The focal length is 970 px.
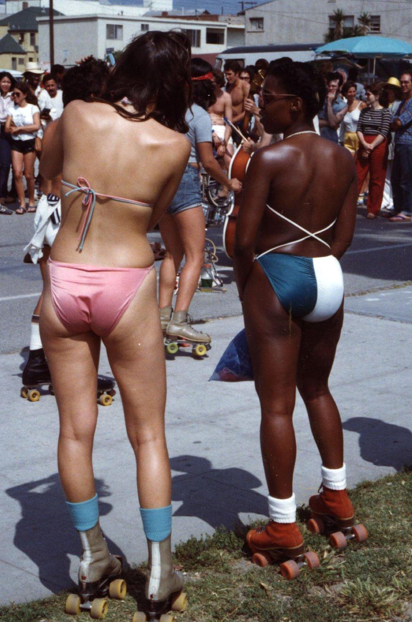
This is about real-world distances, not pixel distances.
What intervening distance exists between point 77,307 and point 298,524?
1.61 metres

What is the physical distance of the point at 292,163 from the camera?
11.9 feet

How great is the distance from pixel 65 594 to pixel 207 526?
33.3 inches

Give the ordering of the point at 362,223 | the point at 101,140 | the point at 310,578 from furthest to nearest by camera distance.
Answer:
the point at 362,223 → the point at 310,578 → the point at 101,140

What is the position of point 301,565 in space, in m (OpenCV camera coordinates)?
(0.38, 1.01, 3.83)

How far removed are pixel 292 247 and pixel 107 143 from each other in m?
0.90

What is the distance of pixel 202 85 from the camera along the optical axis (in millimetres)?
7589

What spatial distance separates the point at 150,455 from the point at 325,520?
1.10 m

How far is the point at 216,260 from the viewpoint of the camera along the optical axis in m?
10.3

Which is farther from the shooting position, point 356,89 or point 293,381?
point 356,89

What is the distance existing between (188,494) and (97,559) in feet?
3.84

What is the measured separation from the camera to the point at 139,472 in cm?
341

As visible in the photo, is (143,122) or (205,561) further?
(205,561)

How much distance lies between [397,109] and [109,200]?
1262 centimetres

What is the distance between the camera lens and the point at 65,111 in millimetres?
3250

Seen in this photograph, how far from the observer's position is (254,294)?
376 centimetres

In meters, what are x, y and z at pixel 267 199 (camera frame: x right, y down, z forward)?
(0.23, -0.42, 3.67)

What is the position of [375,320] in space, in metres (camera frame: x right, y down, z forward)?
(1.43, 0.08, 8.14)

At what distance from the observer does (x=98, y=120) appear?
10.4 ft

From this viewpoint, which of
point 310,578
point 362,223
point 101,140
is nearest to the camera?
point 101,140

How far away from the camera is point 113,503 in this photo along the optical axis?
174 inches

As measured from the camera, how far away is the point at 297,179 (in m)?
3.63

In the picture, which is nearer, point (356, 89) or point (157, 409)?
point (157, 409)
